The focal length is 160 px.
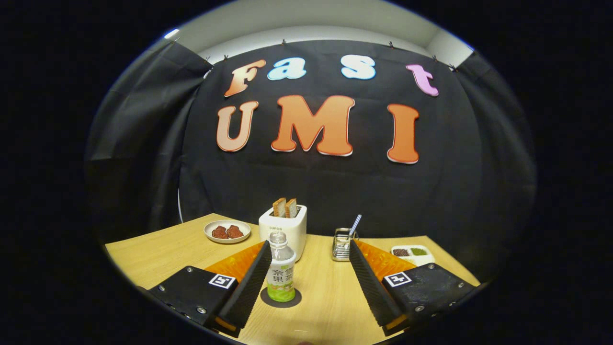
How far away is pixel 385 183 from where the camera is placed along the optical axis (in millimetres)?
575

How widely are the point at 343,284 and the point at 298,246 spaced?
17.9 centimetres

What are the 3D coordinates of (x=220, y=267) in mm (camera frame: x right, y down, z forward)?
(-67, 74, 83)

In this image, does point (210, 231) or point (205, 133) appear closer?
point (210, 231)

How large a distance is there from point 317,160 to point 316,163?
0.62 inches

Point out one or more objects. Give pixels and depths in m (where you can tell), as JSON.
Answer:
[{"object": "dark round coaster", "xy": [281, 304]}, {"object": "white divided dish", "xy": [412, 254], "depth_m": 0.389}, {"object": "white toaster", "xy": [283, 227], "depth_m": 0.385}, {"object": "wooden table", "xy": [158, 254]}, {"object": "clear plastic bottle", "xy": [281, 268]}, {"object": "small glass cup", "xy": [342, 244]}]

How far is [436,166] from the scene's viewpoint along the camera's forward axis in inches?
20.43

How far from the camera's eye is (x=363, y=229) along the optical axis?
23.83 inches

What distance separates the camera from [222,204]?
2.539ft

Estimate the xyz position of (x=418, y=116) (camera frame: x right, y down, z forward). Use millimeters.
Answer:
(479, -318, 521)

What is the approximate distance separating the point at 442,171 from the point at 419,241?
36.6cm

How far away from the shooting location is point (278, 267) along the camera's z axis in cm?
19.0

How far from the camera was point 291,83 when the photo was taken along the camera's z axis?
2.111 ft

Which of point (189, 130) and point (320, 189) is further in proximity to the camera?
point (189, 130)

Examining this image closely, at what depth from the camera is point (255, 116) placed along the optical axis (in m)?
0.68

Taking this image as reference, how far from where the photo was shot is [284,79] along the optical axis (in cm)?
65.5

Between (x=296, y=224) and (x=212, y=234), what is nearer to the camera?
(x=296, y=224)

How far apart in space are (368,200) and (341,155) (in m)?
0.23
